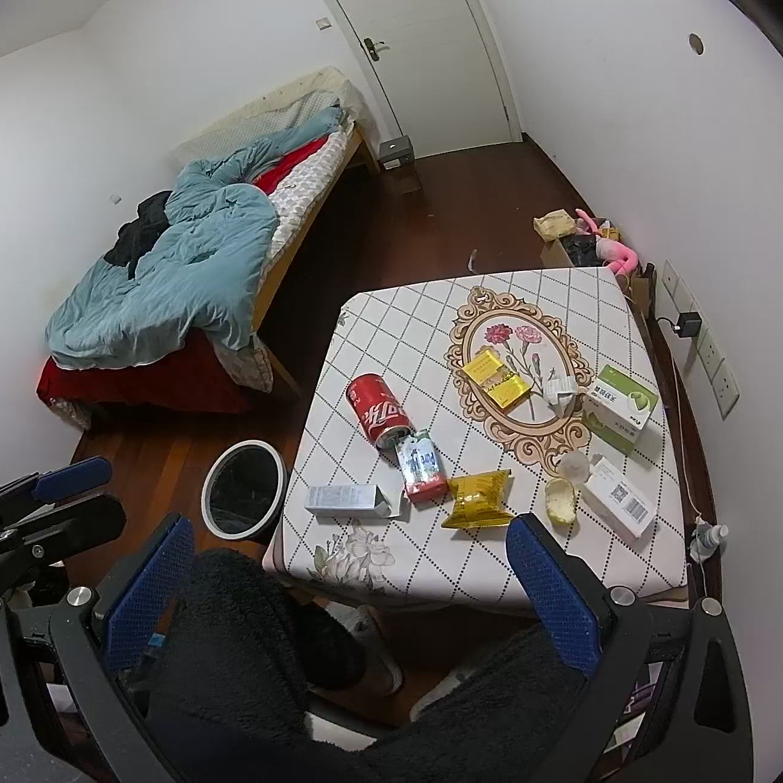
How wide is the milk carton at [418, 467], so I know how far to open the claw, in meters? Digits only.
0.054

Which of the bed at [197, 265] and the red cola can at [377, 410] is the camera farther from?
bed

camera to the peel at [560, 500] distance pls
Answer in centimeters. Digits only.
38.5

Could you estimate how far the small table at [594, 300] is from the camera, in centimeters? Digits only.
52.0

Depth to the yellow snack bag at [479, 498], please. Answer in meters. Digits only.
0.390

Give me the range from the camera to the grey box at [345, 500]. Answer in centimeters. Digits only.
47.5

